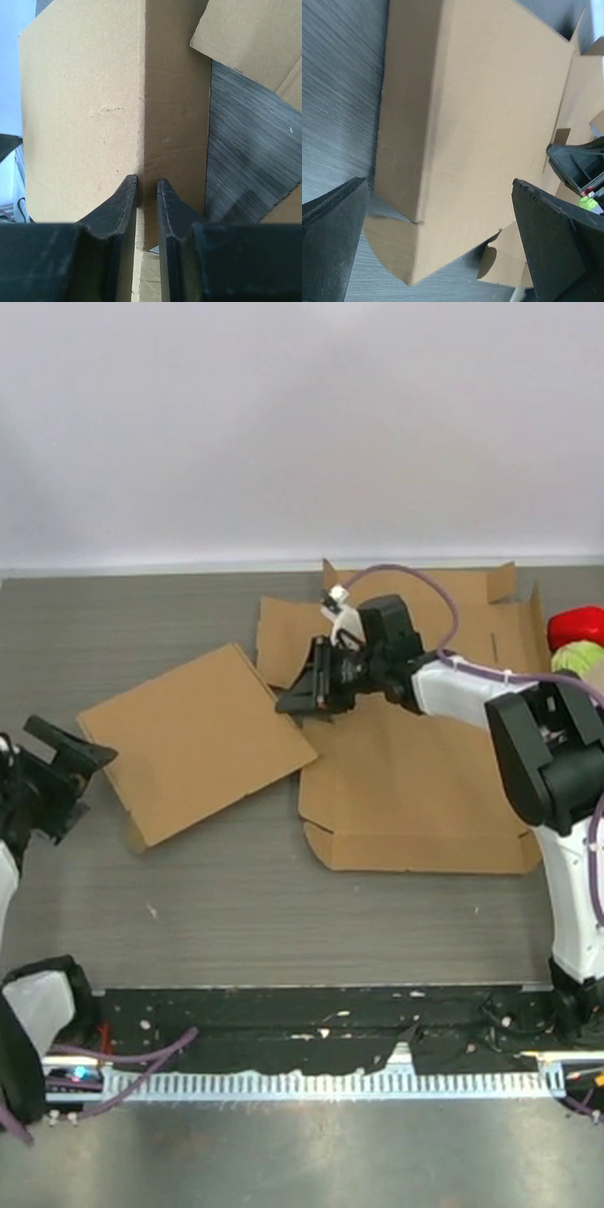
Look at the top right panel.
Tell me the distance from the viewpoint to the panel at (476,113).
About 0.207m.
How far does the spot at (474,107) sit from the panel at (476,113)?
About 0.006m.
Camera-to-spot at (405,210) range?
About 0.192m.
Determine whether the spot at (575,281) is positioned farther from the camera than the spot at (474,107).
Nope.
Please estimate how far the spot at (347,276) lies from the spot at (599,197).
About 0.401m.
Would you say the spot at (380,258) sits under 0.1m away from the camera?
Nope.
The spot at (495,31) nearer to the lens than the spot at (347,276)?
Nope.
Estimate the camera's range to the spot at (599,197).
About 0.397m.
